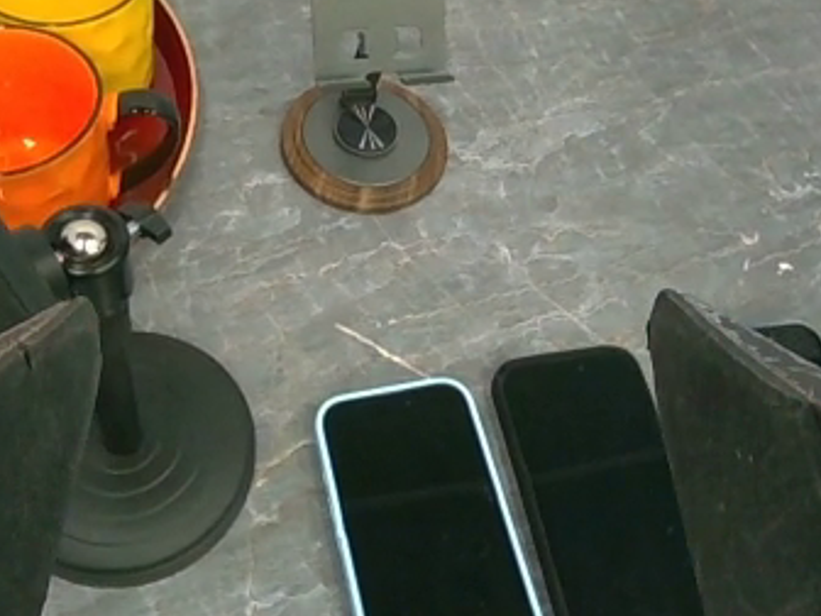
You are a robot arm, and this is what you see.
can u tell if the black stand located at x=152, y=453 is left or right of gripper left
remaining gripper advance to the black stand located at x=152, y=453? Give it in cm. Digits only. 9.6
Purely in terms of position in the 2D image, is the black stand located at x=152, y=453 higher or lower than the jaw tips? lower
